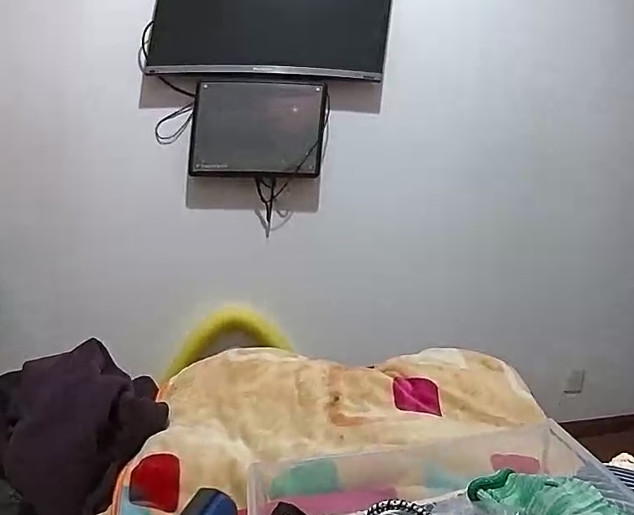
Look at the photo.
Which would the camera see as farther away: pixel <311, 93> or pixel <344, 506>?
Pixel <311, 93>
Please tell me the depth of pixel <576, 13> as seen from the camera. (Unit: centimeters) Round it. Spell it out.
One hundred sixty-two centimetres
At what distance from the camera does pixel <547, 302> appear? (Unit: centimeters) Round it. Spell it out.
One hundred seventy-five centimetres
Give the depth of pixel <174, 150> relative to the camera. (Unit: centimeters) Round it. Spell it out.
One hundred fifty-six centimetres
